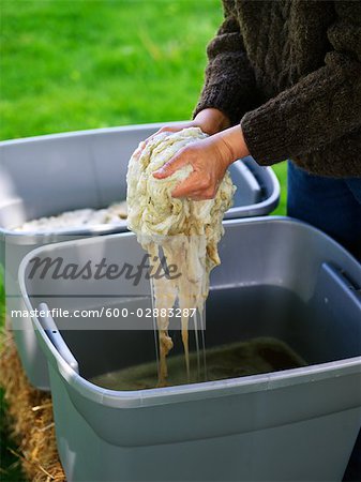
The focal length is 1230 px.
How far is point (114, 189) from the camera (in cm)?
263.1
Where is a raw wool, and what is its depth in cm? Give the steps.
Location: (176, 230)
Edges: (167, 134), (189, 372)
Apparent size = sqrt((189 - 167)**2 + (372 - 134)**2) = 239 px
Real size ~ 37.5 cm
Distance from the camera = focal length * real size / apparent size = 1230 * 37.5 / 239 = 193.0 cm
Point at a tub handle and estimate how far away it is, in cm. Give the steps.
Location: (56, 336)
Edges: (39, 305), (76, 372)
Apparent size = sqrt((76 - 39)**2 + (372 - 305)**2) = 77 px
Real size ~ 11.7 cm
Distance from the camera = focal length * real size / apparent size = 1230 * 11.7 / 77 = 186.9 cm
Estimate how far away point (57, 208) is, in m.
2.616
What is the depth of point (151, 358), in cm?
228.4
